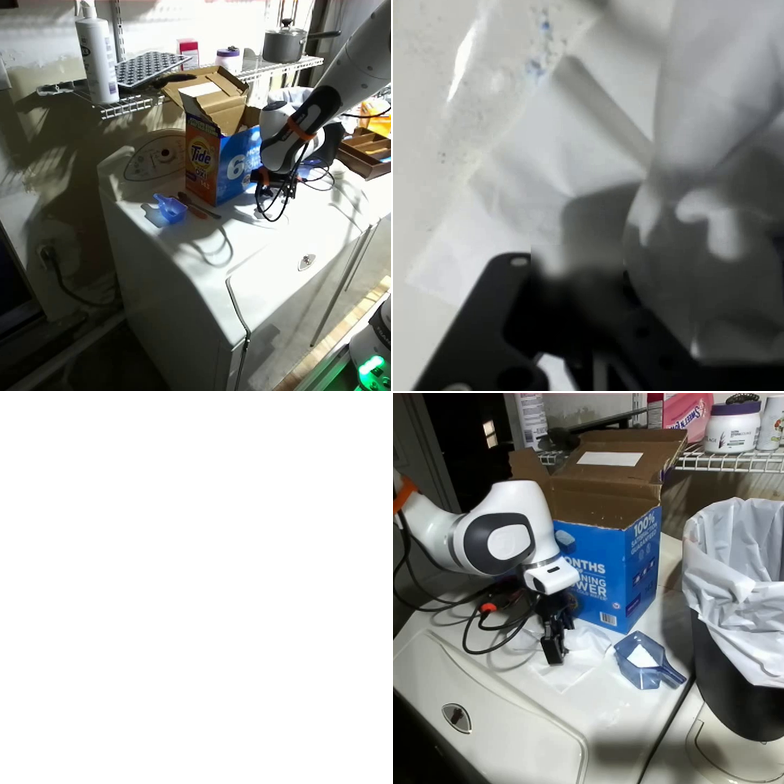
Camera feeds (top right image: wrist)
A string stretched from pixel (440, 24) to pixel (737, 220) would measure four inches.
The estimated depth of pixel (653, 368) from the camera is three inches.
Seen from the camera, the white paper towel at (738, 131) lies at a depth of four inches.
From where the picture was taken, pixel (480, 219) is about seven inches away.
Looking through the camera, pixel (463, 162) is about six inches away.
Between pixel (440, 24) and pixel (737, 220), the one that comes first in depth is pixel (737, 220).
